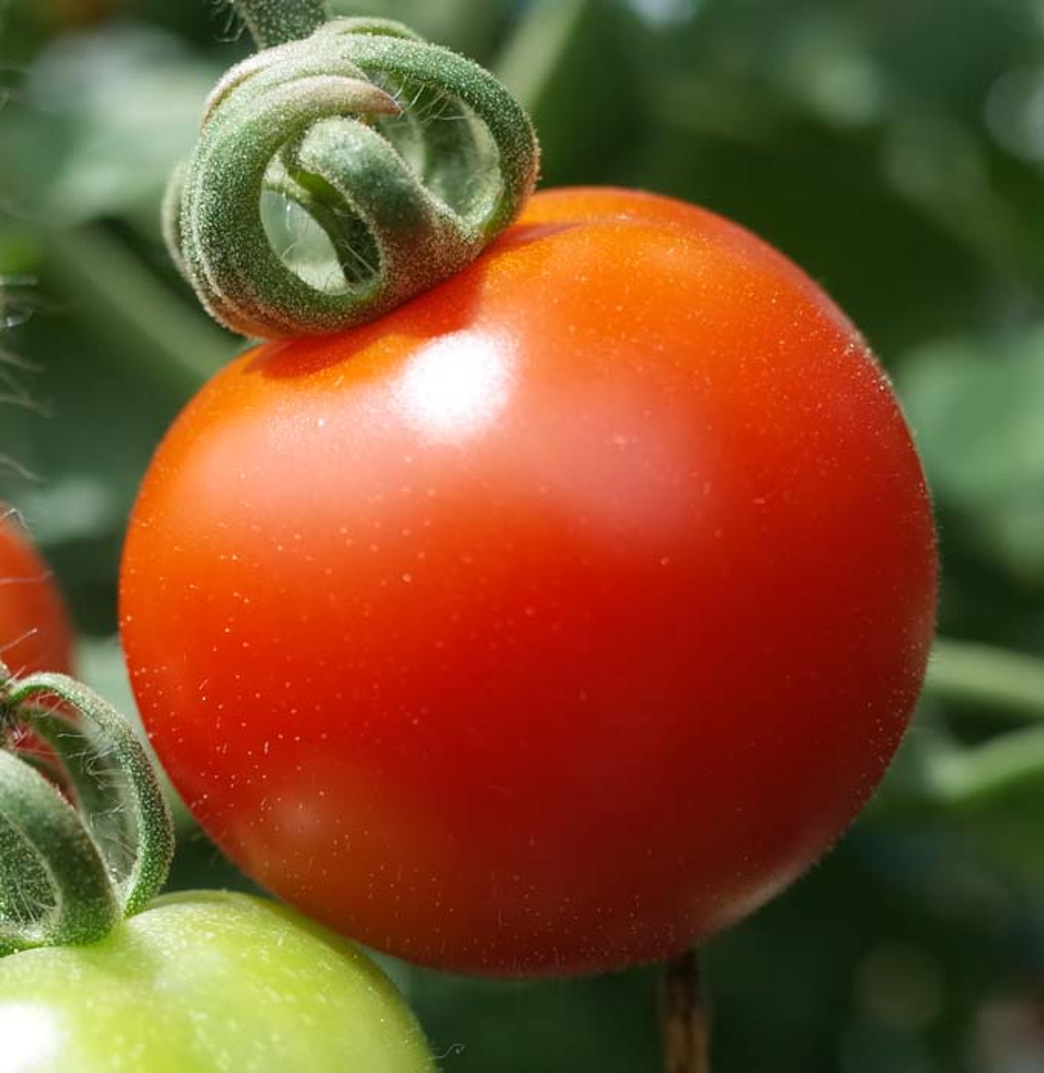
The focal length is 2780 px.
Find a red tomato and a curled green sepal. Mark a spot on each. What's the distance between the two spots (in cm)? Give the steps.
Red tomato: pixel (541, 596), depth ≈ 12.5 cm
Curled green sepal: pixel (349, 175), depth ≈ 13.1 cm
Gap in the image plane ≈ 2.2 cm
Depth gap = 13.1 - 12.5 = 0.6 cm
Straight-line distance = √(gap in the image plane² + depth gap²) = √(2.2² + 0.6²) = 2.3 cm
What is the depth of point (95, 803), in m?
0.14
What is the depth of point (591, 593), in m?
0.12
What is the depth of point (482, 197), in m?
0.14
